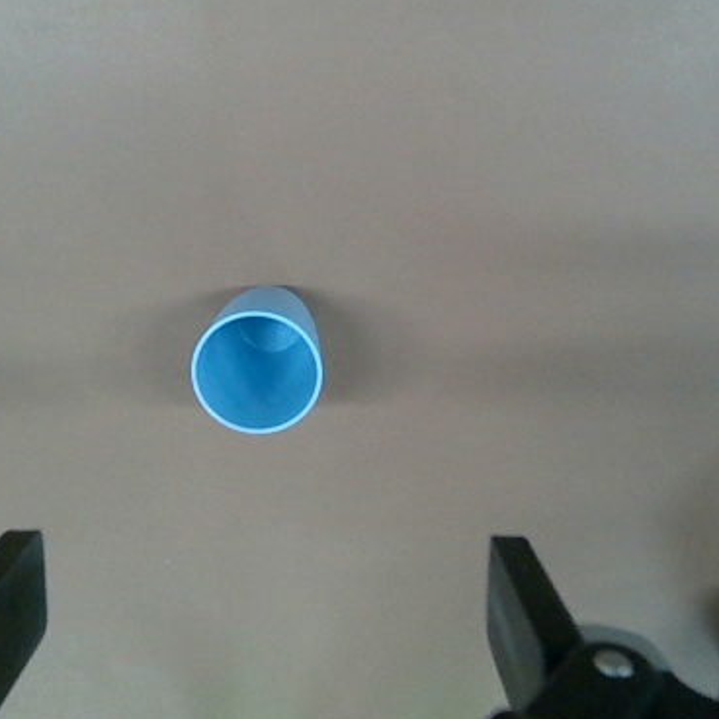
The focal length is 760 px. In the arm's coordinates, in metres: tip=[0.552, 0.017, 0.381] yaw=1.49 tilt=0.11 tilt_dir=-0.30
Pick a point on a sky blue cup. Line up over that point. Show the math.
Sky blue cup: pixel (260, 354)
Spot straight below the gripper: (315, 240)
Offset right in the image ≈ -0.041 m
Offset up in the image ≈ -0.082 m
Image right, in the arm's axes = (cos(yaw), sin(yaw)) = (cos(1.49), sin(1.49)) = (0.081, 0.997)
Image up, in the arm's axes = (-sin(yaw), cos(yaw)) = (-0.997, 0.081)
Move = offset right * image right + offset up * image up = -0.041 * (0.081, 0.997) + (-0.082) * (-0.997, 0.081) = (0.078, -0.048) m
Target = tip + move = (0.552, 0.017) + (0.078, -0.048) = (0.630, -0.031) m
Distance to move = sqrt(0.078^2 + (-0.048)^2) = 0.092 m
Lined up before the move (within 0.02 m)? 0.092 >= 0.02, so no
